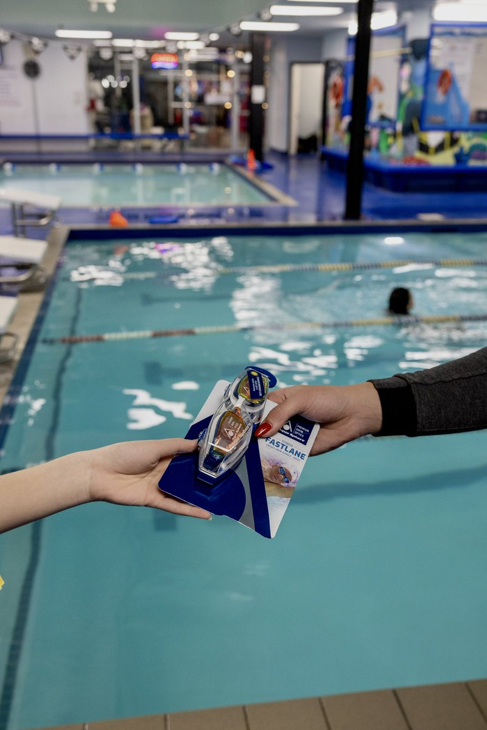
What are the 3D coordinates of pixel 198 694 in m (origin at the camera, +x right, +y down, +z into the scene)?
(-0.15, 1.07, 2.11)

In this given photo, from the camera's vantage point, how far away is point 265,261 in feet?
24.9

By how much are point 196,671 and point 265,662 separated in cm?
24

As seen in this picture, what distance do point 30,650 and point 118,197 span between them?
402 inches

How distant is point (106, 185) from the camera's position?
13.2m

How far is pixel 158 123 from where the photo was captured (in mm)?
19750

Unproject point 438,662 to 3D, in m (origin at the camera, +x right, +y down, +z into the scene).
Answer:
(0.67, 1.03, 2.24)

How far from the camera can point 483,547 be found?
288cm

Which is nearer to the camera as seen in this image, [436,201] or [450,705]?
[450,705]

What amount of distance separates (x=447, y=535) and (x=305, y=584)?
30.4 inches

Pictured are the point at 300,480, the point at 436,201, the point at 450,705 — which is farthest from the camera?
the point at 436,201

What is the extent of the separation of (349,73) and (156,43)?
4666 mm

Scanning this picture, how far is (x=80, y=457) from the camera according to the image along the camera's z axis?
1.39 meters

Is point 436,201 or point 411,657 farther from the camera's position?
point 436,201

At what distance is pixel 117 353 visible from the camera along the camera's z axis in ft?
16.2

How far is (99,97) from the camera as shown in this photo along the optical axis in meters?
18.9

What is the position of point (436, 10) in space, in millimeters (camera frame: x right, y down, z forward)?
(3477, -6390, 11680)

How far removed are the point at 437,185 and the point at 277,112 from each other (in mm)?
9186

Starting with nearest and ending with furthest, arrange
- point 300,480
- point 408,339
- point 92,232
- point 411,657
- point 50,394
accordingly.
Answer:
point 411,657 < point 300,480 < point 50,394 < point 408,339 < point 92,232

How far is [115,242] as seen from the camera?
8.34 m

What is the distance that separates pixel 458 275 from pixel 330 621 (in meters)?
5.32

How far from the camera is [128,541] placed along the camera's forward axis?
2912 millimetres

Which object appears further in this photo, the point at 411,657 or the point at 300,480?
the point at 300,480
